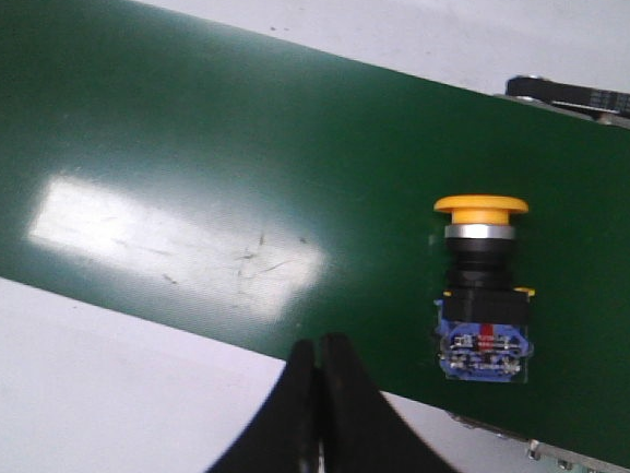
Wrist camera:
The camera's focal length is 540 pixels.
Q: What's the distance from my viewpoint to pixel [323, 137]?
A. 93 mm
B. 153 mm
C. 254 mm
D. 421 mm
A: C
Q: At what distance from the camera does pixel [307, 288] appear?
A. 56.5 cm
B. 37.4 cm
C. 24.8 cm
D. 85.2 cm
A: C
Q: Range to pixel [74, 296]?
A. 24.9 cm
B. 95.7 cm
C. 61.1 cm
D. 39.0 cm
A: A
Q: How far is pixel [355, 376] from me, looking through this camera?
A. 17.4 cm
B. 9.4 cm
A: B
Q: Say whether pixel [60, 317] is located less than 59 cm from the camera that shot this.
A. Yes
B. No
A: A
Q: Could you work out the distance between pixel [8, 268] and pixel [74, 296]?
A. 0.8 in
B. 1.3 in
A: B
